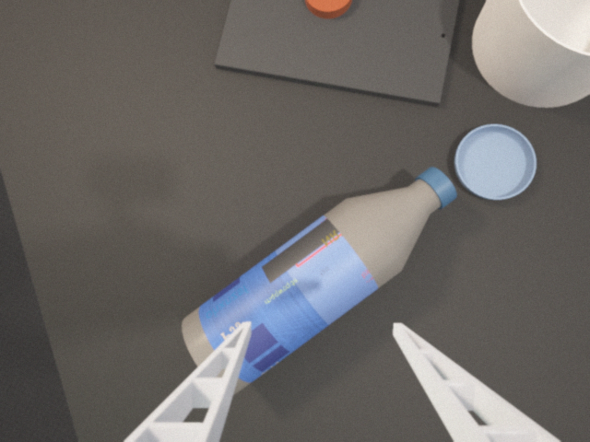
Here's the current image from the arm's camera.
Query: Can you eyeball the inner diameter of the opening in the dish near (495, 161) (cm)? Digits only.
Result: 6
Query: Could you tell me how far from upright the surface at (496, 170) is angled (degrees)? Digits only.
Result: 90
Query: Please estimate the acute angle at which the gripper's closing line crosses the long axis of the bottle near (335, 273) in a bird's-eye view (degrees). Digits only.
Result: 36
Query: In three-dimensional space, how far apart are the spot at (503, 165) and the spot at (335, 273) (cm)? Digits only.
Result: 18
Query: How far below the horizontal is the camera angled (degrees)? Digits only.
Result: 81
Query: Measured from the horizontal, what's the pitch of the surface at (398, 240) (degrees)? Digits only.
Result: 37
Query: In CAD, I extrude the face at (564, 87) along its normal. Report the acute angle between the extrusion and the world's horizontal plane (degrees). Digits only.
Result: 3
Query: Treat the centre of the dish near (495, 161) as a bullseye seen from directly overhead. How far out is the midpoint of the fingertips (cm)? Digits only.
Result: 18
